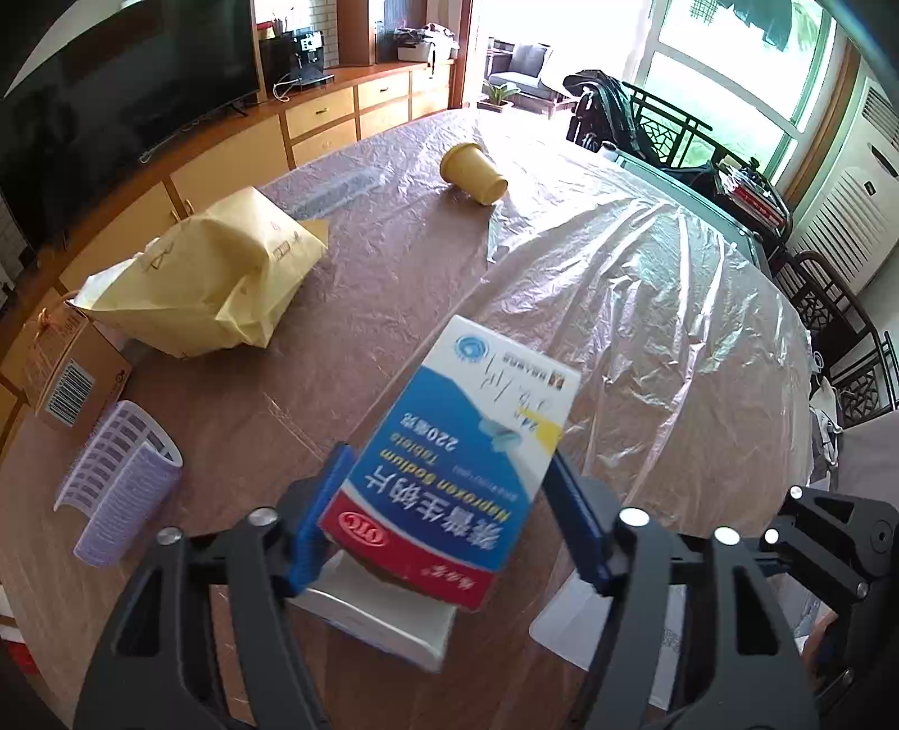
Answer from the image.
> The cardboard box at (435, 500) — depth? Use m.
0.074
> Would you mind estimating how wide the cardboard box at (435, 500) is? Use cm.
4.1
